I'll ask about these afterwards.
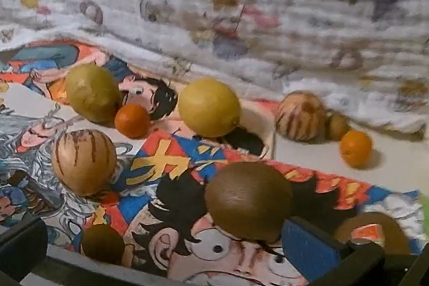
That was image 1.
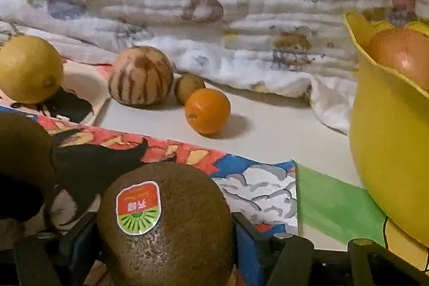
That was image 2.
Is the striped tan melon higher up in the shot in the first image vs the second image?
No
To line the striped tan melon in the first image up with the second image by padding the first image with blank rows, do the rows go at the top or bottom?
Bottom
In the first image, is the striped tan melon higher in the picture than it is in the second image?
No
